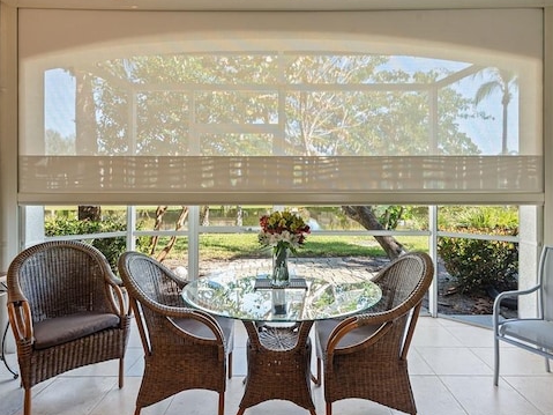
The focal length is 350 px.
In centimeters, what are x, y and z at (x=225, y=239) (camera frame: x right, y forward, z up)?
(-50, 345, -31)

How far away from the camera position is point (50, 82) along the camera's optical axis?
2937 millimetres

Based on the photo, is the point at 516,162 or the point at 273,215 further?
the point at 516,162

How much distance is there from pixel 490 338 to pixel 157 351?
2845mm

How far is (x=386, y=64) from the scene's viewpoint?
288 centimetres

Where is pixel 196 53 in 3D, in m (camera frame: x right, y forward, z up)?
(-0.67, 2.91, 1.30)

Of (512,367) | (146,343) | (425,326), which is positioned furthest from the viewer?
(425,326)

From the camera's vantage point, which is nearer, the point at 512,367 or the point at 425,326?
the point at 512,367

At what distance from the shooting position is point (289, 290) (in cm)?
215

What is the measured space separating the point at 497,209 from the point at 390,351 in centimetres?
215

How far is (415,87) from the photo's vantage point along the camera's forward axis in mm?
2879

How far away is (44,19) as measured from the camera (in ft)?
9.51

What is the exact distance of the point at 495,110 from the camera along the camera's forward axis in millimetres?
2865

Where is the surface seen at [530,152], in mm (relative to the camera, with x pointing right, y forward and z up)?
(2150, 2856, 470)

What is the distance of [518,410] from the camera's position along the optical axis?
6.93 feet

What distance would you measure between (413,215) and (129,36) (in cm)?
307

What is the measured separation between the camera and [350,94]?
2.90 meters

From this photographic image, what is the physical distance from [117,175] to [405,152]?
2.43 meters

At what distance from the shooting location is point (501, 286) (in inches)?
132

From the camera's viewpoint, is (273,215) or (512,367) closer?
(273,215)

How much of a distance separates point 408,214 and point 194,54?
248cm

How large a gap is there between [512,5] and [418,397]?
3114 millimetres

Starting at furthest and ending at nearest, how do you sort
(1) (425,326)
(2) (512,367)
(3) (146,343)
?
(1) (425,326), (2) (512,367), (3) (146,343)
